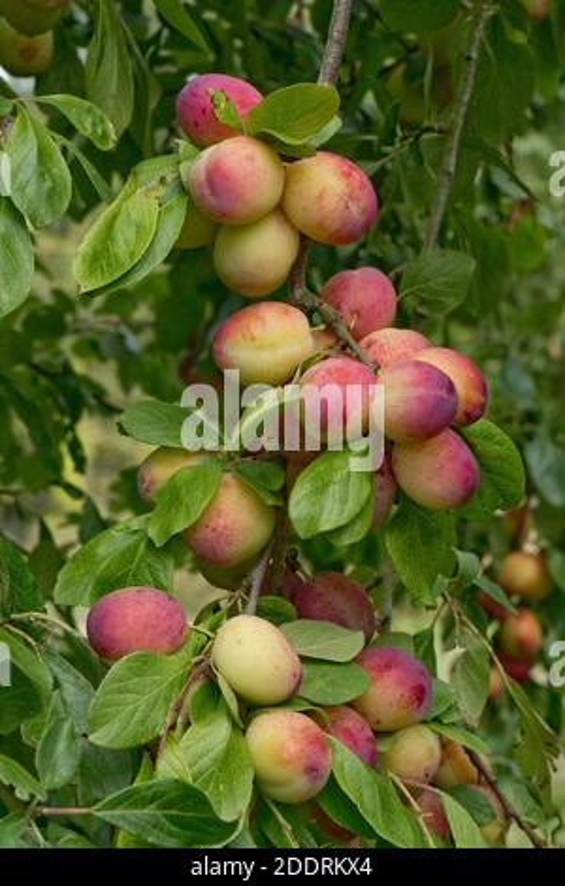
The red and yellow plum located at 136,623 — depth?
About 118.8 centimeters.
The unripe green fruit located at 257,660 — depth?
About 116.2 centimeters.
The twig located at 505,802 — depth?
About 141.6 centimeters.
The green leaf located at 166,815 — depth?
About 111.3 centimeters.
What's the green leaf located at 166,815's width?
Just about 3.0 centimeters.
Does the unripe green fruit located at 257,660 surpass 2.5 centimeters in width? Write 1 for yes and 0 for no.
1
